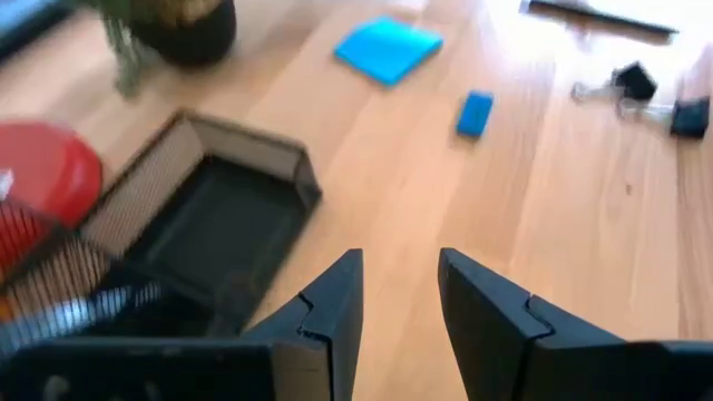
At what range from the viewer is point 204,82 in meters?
0.342

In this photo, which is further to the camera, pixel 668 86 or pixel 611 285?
pixel 668 86

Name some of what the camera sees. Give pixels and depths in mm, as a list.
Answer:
- organizer (212, 223): 254 mm

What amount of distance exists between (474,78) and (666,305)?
0.222 meters

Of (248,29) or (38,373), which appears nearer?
(38,373)

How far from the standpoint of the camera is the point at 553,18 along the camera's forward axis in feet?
1.206

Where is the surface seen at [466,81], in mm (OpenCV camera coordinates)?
(95, -109, 322)

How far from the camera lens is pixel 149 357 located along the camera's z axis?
3.4 centimetres

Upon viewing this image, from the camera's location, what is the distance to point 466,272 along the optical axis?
3.39 inches

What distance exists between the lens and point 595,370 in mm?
45

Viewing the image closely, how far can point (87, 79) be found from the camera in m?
0.356

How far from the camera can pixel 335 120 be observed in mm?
305

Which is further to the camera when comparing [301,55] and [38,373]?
[301,55]

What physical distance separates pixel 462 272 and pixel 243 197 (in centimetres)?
20.9

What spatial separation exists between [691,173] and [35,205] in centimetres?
46.4

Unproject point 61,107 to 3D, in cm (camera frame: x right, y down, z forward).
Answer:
(-28.0, -9.1, 33.6)

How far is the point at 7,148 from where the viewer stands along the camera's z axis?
0.272 m

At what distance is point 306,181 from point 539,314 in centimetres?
18.9
